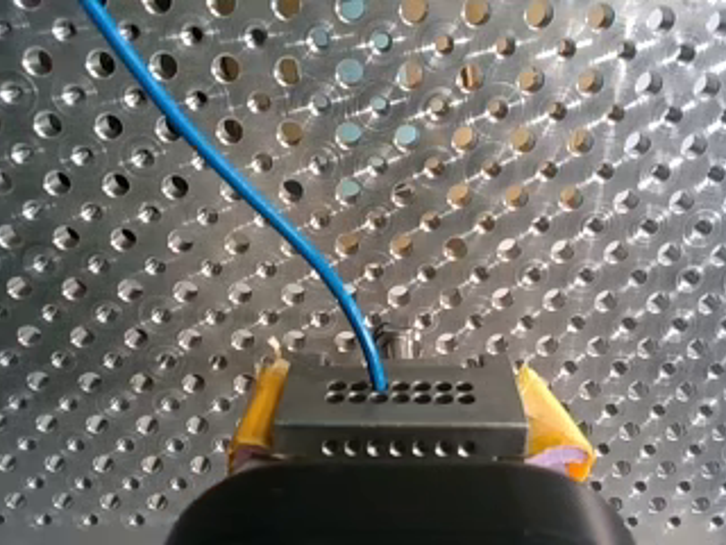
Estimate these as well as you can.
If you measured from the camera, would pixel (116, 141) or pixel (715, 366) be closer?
pixel (116, 141)
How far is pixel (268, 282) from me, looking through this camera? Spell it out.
twenty-six centimetres
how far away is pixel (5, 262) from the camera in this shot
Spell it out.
twenty-six centimetres
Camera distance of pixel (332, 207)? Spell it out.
twenty-five centimetres
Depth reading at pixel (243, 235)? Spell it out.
twenty-five centimetres
